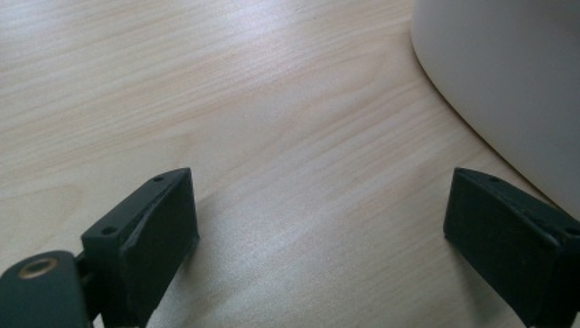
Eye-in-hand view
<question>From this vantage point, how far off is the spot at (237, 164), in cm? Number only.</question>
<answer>12.8</answer>
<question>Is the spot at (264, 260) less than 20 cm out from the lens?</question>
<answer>Yes.</answer>
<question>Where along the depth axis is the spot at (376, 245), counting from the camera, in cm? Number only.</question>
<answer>11.3</answer>
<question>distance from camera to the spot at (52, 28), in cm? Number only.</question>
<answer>16.2</answer>
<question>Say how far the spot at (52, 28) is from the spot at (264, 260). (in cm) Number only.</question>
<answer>17.1</answer>
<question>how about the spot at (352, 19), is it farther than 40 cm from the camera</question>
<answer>No.</answer>
